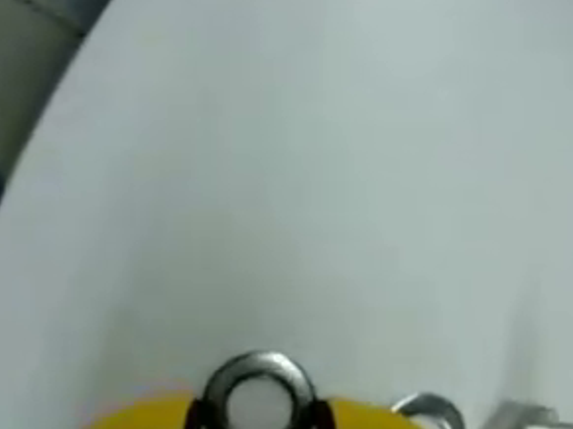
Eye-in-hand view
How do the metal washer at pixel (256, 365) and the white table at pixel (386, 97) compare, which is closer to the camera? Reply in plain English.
The metal washer.

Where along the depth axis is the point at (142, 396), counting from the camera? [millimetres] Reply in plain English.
About 116 mm.

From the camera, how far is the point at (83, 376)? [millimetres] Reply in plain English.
Depth: 116 mm.

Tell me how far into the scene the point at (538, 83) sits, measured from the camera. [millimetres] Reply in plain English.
Its depth is about 176 mm.

